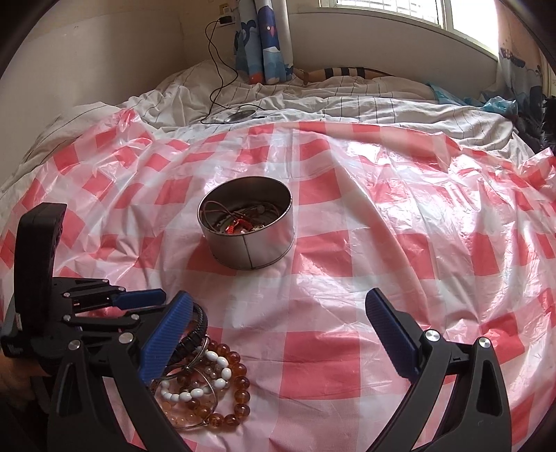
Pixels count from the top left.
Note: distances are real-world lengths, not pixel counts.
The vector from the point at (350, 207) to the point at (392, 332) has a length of 183 mm.
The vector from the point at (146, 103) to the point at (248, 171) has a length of 508 mm.
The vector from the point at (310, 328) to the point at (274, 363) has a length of 40 mm.
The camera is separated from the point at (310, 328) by 157 mm.
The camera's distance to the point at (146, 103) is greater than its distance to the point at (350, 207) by 251 mm.
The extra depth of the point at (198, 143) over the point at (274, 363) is 320 mm.
